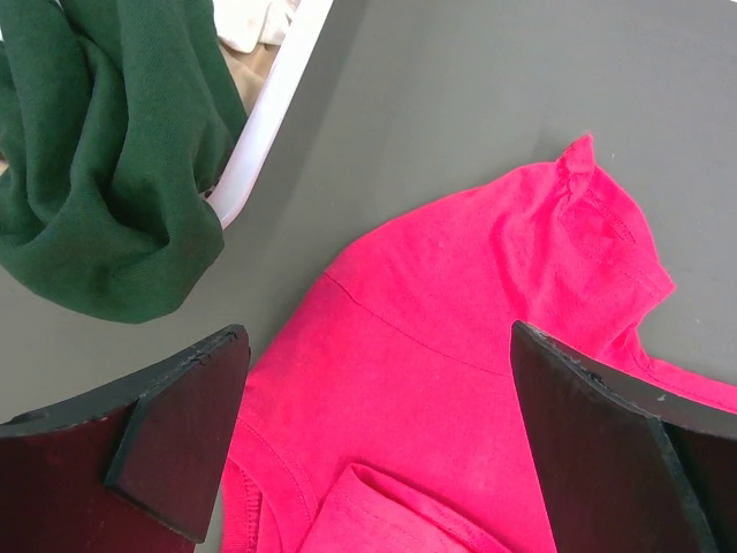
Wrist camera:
Query: Is the green cloth at (123, 115) on the gripper's right or left side?
Result: left
Query: Determine whether the red t-shirt at (380, 440) is within 6 centimetres of the end-effector fingertips. Reply YES or NO.
Result: NO
Query: Give the depth of the green cloth at (123, 115) relative to the camera. Round it. Don't use digits.
Result: seventeen centimetres
